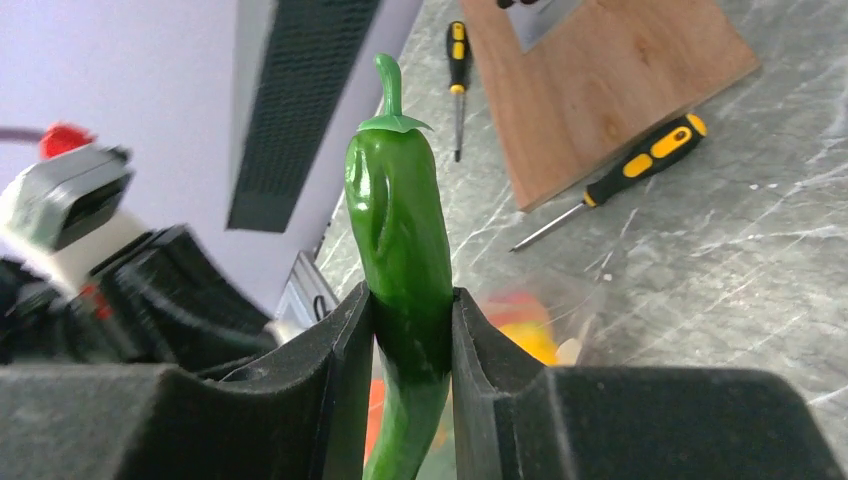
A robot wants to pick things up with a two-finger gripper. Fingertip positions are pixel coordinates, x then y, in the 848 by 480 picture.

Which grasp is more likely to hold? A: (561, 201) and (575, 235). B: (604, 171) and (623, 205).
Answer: B

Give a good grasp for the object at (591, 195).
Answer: [[598, 172], [710, 160]]

